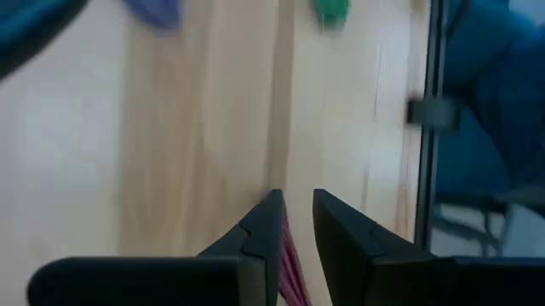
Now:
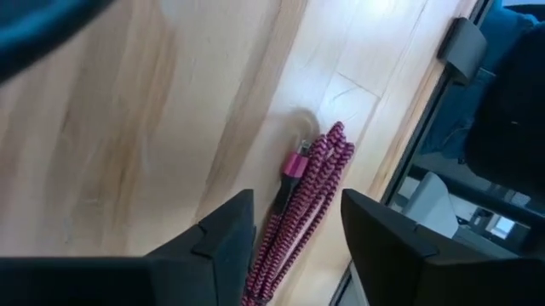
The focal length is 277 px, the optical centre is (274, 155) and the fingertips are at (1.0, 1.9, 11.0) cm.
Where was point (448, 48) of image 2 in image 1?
[414, 114]
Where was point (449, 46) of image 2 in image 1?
[415, 113]
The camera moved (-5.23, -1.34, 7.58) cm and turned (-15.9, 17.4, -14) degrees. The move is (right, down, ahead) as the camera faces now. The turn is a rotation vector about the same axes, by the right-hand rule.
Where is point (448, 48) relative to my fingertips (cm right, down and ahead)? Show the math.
Same point in image 1: (414, 114)
Lens distortion: small
Without the rotation = (414, 114) rotated by (15.9, -17.4, 14) degrees = (340, 64)
Parallax in x = 340 − 448 = -108 px
Pixels from centre = 340 − 274 = 66 px
Depth = (focal length × move right − pixels from centre × move ahead) ÷ parallax = (277 × (-5.23) − 66 × 7.58) ÷ (-108) = (-1448.71 − 500.28) ÷ (-108) = -1948.99 ÷ (-108) = 18.0 cm
Right of the camera ≈ 11.4 cm
Down from the camera ≈ -7.2 cm
Offset = (right, down, depth) − fingertips = (11.4, -7.2, 18.0) − (1.0, 1.9, 11.0) = (10.4, -9.1, 7.0) cm
Between the fingers? no
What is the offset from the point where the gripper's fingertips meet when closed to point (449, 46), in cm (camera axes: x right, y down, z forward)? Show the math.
Same point in image 1: (415, 113)
Lens distortion: small
Without the rotation = (415, 113) rotated by (15.9, -17.4, 14) degrees = (341, 63)
Parallax in x = 341 − 449 = -108 px
Pixels from centre = 341 − 274 = 67 px
Depth = (focal length × move right − pixels from centre × move ahead) ÷ parallax = (277 × (-5.23) − 67 × 7.58) ÷ (-108) = (-1448.71 − 507.86) ÷ (-108) = -1956.57 ÷ (-108) = 18.1 cm
Right of the camera ≈ 11.6 cm
Down from the camera ≈ -7.3 cm
Offset = (right, down, depth) − fingertips = (11.6, -7.3, 18.1) − (1.0, 1.9, 11.0) = (10.6, -9.2, 7.1) cm
Between the fingers? no
